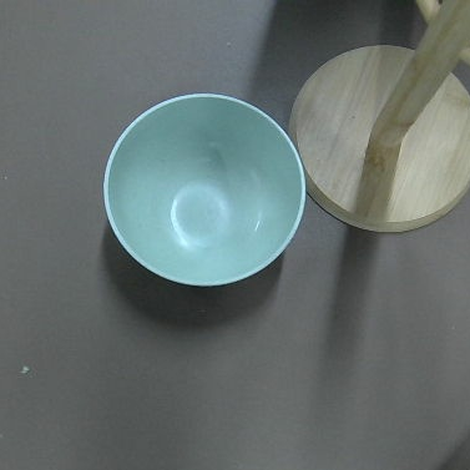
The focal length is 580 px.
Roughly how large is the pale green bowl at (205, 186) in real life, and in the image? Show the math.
Real span ≈ 13.3 cm
Opposite edges: (104, 189), (304, 189)
Span in pixels = 304 - 104 = 200 px
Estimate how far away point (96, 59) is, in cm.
45.7
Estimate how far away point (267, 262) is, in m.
0.38
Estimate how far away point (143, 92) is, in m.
0.45
